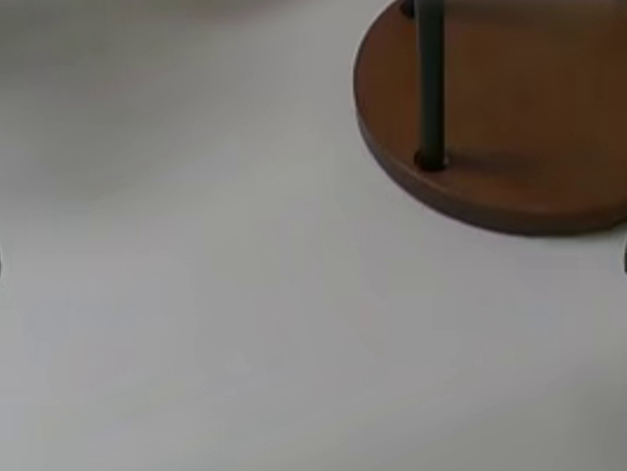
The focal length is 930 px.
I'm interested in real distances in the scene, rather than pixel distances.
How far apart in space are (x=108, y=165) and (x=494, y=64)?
0.382 ft

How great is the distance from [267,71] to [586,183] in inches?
4.10

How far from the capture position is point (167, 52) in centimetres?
30.1

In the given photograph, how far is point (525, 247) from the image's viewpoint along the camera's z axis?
23.9cm

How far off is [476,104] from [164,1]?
12.2 cm

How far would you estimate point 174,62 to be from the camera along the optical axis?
0.299 meters

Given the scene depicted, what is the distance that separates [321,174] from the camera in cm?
26.1

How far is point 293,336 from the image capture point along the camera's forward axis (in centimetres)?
23.0

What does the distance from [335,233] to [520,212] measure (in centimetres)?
4.7

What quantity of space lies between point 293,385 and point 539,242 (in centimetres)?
7.2

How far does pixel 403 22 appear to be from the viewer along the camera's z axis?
284 mm

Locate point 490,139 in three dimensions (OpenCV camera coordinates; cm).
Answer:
(4.7, -2.6, 25.2)

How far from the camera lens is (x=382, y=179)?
0.258 m

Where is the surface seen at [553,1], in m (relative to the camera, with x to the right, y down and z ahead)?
(0.072, -0.071, 0.283)

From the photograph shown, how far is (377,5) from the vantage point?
0.303 m

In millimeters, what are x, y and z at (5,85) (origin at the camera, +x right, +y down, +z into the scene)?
(-103, -50, 300)

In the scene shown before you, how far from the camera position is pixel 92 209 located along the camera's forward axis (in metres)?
0.262

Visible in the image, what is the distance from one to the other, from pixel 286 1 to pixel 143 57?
5.2cm
